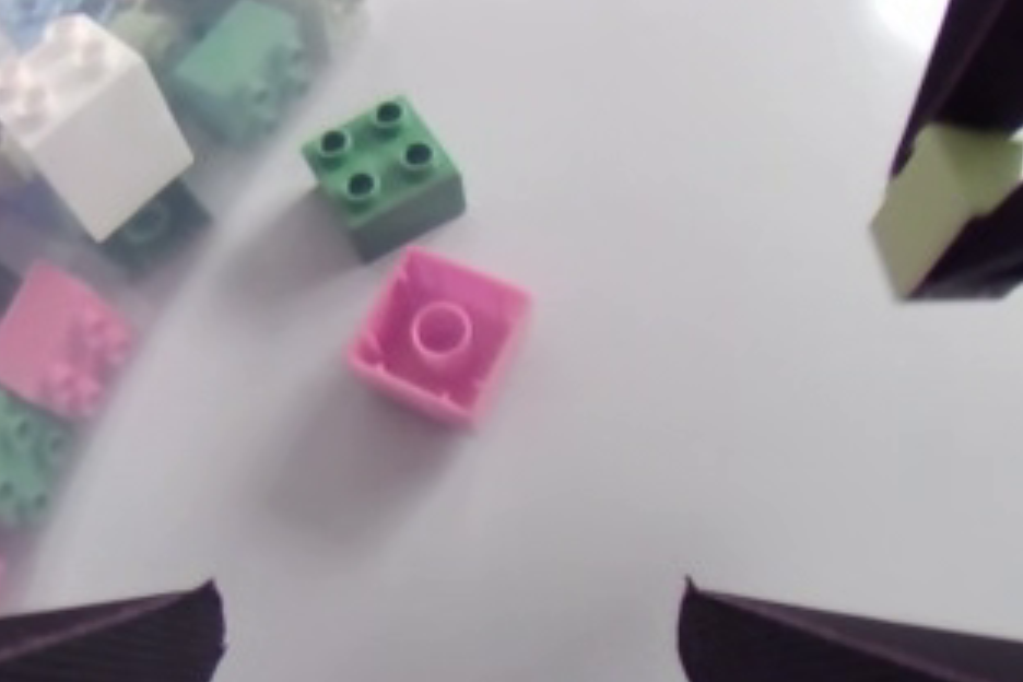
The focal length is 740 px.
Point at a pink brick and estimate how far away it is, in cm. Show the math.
Position in the image: (437, 339)
Edges: (374, 302), (503, 367)
Size in pixels = sqrt((503 - 374)^2 + (367 - 302)^2) = 144 px
Physical size: about 3.3 cm
Depth = focal length * physical size / size in pixels = 740 * 3.3 / 144 = 17.0 cm
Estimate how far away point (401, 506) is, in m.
0.174
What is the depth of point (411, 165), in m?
0.173
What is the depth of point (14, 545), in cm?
16.7
